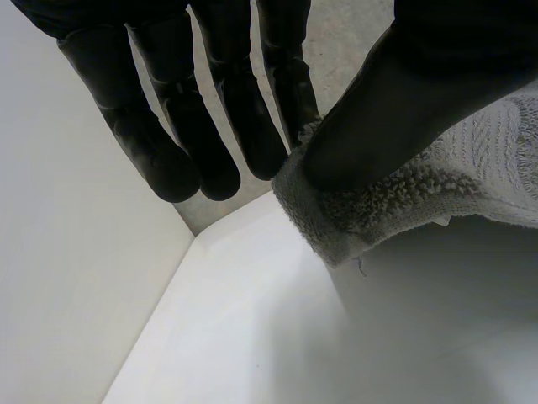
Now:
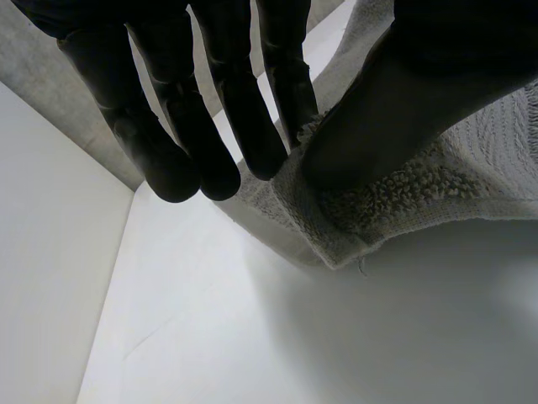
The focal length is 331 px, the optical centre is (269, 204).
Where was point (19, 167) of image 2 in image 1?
[86, 189]
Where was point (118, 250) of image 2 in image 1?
[158, 304]
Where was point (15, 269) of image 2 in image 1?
[30, 310]
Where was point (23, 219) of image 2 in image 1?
[66, 248]
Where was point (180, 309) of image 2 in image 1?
out of view
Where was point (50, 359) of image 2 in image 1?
out of view
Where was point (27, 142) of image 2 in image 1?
[104, 165]
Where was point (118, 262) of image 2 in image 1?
[151, 320]
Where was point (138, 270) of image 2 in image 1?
[168, 346]
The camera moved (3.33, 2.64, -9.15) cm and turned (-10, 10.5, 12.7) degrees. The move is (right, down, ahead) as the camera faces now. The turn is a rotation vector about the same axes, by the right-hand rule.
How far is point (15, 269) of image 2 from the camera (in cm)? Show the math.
Match in image 1: (30, 310)
Lens distortion: small
With the camera's turn undone = (30, 310) rotated by (10, -10.5, -12.7) degrees = (-31, 322)
Shift in y = 322 − 269 = 53 px
Pixels from centre = 322 − 204 = 118 px
Depth = (focal length × move down − pixels from centre × move ahead) ÷ shift = (331 × 2.64 − 118 × (-9.15)) ÷ 53 = (873.84 − (-1079.7)) ÷ 53 = 1953.54 ÷ 53 = 36.9 cm
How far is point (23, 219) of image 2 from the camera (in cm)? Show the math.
Match in image 1: (66, 248)
Lens distortion: small
With the camera's turn undone = (66, 248) rotated by (10, -10.5, -12.7) degrees = (-12, 248)
Shift in x = -12 − 23 = -35 px
Pixels from centre = -12 − 269 = -281 px
Depth = (focal length × move right − pixels from centre × move ahead) ÷ shift = (331 × 3.33 − (-281) × (-9.15)) ÷ (-35) = (1102.23 − 2571.15) ÷ (-35) = -1468.92 ÷ (-35) = 42.0 cm
